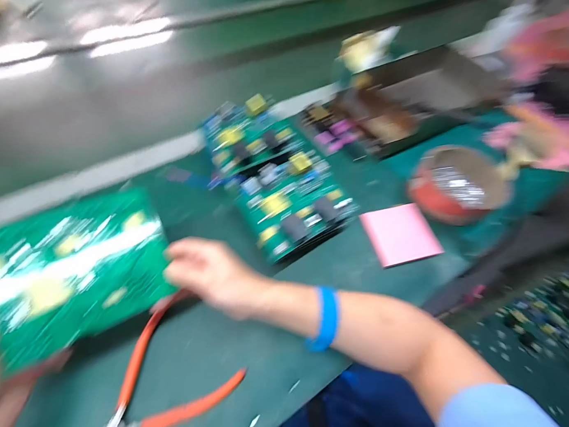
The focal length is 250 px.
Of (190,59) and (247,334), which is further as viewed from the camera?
(190,59)

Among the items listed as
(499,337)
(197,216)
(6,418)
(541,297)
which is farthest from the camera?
(541,297)

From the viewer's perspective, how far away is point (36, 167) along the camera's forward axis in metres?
0.583

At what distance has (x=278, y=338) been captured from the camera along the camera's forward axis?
0.939ft

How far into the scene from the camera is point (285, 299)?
0.807ft

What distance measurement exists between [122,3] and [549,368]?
156.6cm

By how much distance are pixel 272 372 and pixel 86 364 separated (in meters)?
0.205

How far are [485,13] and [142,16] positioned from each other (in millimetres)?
1035

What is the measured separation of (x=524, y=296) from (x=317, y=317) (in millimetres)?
901

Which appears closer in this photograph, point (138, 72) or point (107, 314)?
point (107, 314)

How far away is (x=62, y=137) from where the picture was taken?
0.600 metres

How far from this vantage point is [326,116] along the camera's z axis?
47.1cm

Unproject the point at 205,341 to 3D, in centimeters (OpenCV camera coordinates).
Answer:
(-9.2, 14.9, 28.7)

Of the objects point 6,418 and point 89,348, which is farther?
point 89,348

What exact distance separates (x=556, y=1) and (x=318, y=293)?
3.889 feet

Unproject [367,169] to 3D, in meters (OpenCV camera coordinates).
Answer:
(0.147, -0.078, 0.434)

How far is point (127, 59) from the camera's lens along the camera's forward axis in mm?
599

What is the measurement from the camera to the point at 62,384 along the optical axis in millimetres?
254

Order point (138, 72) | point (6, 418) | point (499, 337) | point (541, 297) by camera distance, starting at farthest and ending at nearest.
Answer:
1. point (541, 297)
2. point (499, 337)
3. point (138, 72)
4. point (6, 418)

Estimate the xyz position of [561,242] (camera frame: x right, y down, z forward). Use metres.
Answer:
(0.994, 0.102, 0.882)

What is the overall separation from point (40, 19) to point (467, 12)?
1258 mm

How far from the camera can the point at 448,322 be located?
2.424 feet

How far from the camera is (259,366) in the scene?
27.3cm
